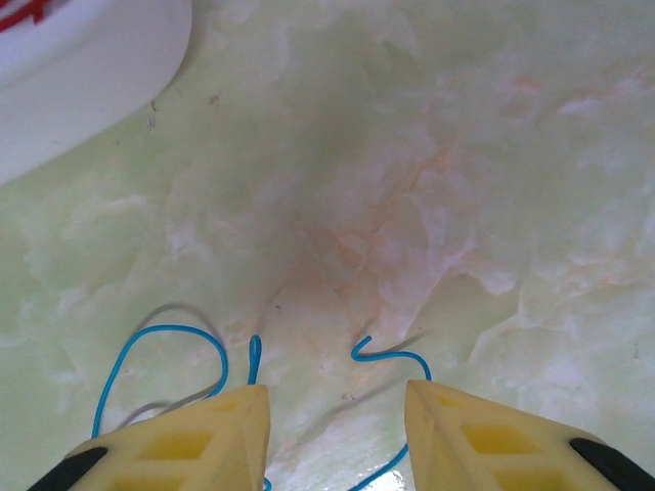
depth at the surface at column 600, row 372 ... 15.1 cm
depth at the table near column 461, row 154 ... 15.3 cm
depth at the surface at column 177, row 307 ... 14.6 cm
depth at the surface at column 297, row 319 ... 14.7 cm
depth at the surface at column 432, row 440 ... 7.1 cm
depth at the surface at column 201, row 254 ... 14.7 cm
